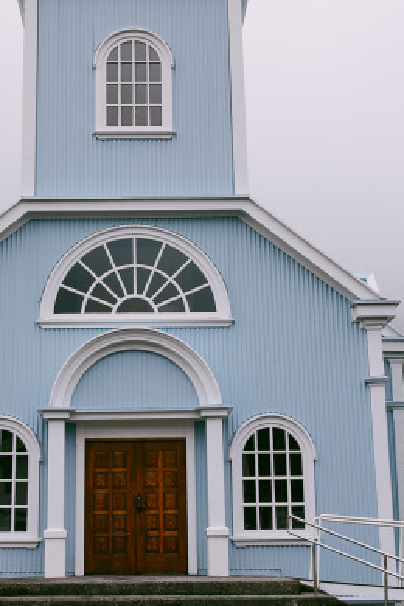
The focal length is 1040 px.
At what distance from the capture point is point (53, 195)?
712 inches

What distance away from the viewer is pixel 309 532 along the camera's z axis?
55.4 ft

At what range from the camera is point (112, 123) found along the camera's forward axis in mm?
18593

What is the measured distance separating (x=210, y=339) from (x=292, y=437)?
6.74 ft

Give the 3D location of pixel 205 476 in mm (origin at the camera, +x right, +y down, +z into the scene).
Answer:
(49, 2776, 17136)

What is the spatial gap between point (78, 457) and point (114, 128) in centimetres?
581

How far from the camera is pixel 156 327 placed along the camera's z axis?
1738 cm

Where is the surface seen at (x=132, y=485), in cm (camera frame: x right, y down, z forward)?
(-114, 296, 1723)

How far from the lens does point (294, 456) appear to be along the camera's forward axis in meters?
17.2

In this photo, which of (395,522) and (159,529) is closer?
(395,522)

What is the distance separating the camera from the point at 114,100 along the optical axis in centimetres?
1863

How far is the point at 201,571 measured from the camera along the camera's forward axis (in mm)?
16943

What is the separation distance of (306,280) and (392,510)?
3.93 m

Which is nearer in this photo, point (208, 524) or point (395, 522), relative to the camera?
point (395, 522)

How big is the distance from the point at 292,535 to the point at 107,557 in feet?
9.70

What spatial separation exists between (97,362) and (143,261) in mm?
1908

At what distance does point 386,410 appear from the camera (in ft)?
61.4

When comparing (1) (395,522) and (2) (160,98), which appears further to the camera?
(2) (160,98)

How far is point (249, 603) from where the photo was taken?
14.2 m

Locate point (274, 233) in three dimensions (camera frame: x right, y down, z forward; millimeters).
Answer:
(1221, -1178, 17658)

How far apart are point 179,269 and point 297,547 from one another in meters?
4.84
